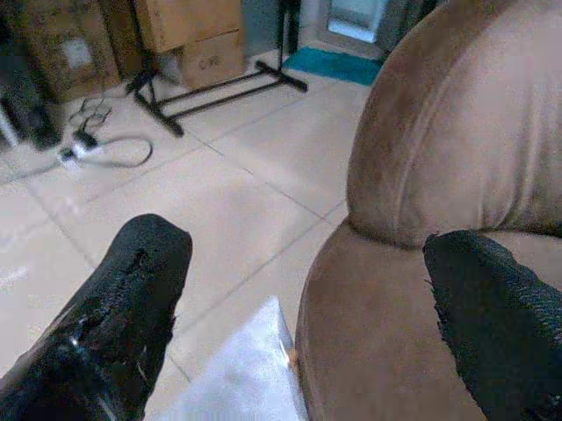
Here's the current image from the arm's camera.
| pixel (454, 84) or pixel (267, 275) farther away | Pixel (267, 275). |
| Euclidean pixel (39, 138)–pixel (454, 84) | 51.3 inches. |
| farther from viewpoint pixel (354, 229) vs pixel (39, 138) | Pixel (39, 138). |
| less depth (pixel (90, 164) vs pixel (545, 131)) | Pixel (545, 131). |
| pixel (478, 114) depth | 15.5 inches. |
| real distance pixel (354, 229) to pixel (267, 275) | 16.9 inches. |
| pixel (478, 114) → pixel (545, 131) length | 4.3 inches. |
